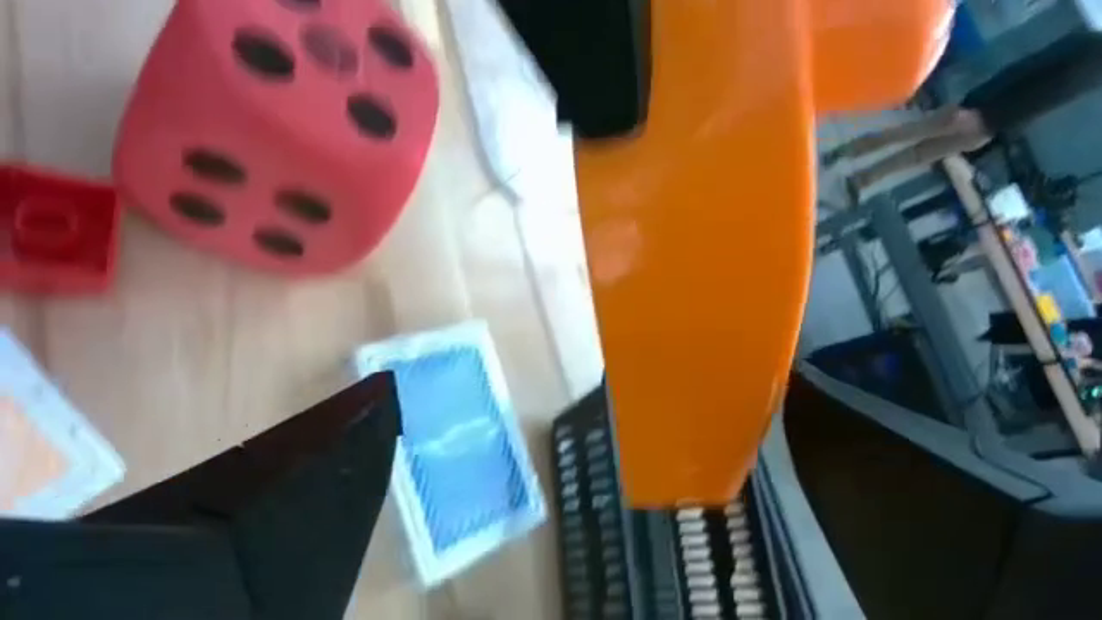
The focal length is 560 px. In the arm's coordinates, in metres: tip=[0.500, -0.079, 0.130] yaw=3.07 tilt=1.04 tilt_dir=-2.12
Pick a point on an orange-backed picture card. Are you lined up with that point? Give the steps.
Orange-backed picture card: at (59, 462)
Where the gripper would land if lowered vertically: (602, 398)
Error right in the image ≈ -0.083 m
Error up in the image ≈ -0.003 m
Image right, in the arm's axes = (cos(yaw), sin(yaw)) = (cos(3.07), sin(3.07)) = (-0.997, 0.072)
Image up, in the arm's axes = (-sin(yaw), cos(yaw)) = (-0.072, -0.997)
Move = error right * image right + error up * image up = -0.083 * (-0.997, 0.072) + (-0.003) * (-0.072, -0.997) = (0.083, -0.003) m
Goal = tip + move = (0.500, -0.079) + (0.083, -0.003) = (0.583, -0.082) m
Length of the move = sqrt(0.083^2 + (-0.003)^2) = 0.083 m
Lined up (within 0.02 m)? 0.083 >= 0.02, so no
